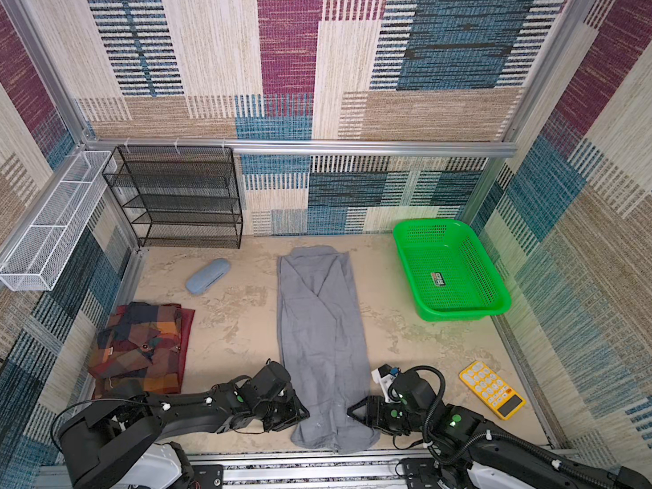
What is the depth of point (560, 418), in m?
0.836
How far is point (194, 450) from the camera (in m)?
0.795
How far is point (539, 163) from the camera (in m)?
0.875
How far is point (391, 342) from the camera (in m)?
0.971
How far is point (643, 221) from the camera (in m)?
0.621
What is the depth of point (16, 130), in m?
0.729
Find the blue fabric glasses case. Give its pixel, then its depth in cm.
(216, 269), 111.3 cm
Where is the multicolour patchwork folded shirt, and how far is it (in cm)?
(113, 342), 91.9 cm
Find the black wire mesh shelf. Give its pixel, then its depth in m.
(172, 197), 1.138 m
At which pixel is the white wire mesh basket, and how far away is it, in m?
(37, 258), 0.720 m
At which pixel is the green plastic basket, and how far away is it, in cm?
(449, 276), 111.5 cm
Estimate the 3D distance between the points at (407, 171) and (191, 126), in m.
0.671
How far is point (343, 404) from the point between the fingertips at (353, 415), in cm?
3.3
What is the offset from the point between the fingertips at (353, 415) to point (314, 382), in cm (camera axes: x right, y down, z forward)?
-9.0, -6.1, 5.9
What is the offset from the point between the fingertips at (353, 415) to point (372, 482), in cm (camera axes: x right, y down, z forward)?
2.9, 12.3, -6.6
